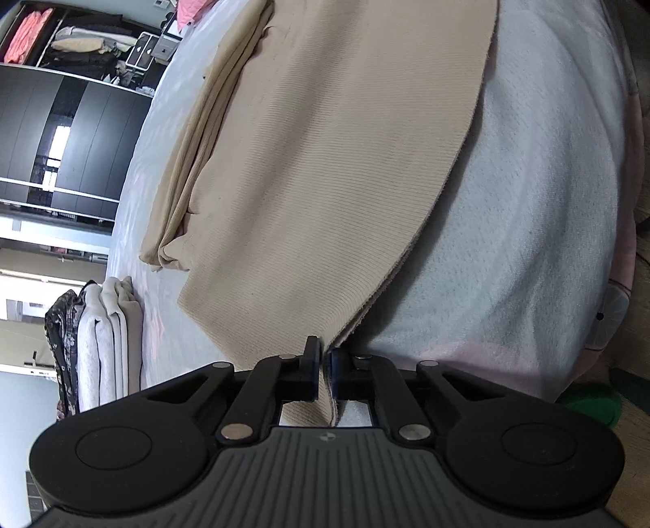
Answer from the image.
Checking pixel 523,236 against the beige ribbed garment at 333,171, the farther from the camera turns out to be the beige ribbed garment at 333,171.
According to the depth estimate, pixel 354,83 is 154 mm from the camera.
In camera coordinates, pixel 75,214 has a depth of 1763 mm.
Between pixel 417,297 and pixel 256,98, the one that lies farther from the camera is pixel 256,98.
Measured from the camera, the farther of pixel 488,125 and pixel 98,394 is pixel 98,394.
